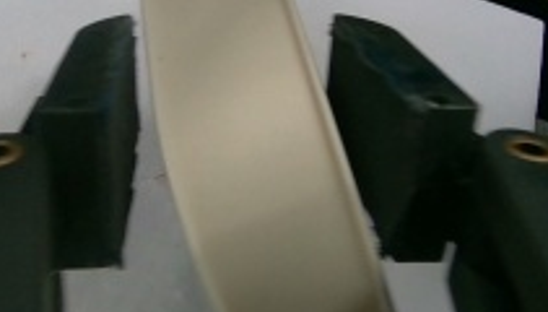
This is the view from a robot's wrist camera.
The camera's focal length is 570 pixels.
> Is point (435, 9) further away from the camera than point (37, 201)? Format: JSON
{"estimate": true}
> camera to point (248, 110) distance pls
(in centimetres) No need to be exact. Format: JSON
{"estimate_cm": 9}
> Point (112, 308) is how far from the camera? (in centimetres) No need to be exact. Format: JSON
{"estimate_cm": 19}
> Given 6 cm, is point (390, 230) nearer the camera than that? Format: JSON
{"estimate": false}
> Looking at this photo, what's the depth of point (68, 107)? (in centimetres) No need to be exact. Format: JSON
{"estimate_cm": 8}
